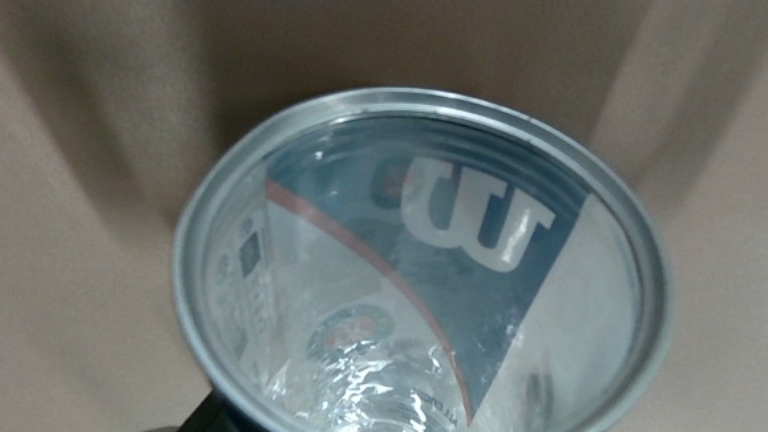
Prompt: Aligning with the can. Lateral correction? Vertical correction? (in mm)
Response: 10 right, then 41 up

